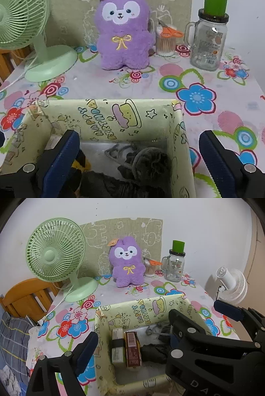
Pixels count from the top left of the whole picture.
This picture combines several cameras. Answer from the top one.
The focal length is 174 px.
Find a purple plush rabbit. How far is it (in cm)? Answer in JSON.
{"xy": [121, 28], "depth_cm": 37.6}
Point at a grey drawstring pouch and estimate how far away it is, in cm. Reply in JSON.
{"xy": [151, 162], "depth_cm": 17.5}
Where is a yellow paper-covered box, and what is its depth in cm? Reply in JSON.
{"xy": [112, 115], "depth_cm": 21.3}
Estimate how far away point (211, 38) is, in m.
0.35
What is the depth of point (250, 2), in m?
0.40
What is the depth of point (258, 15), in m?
0.42
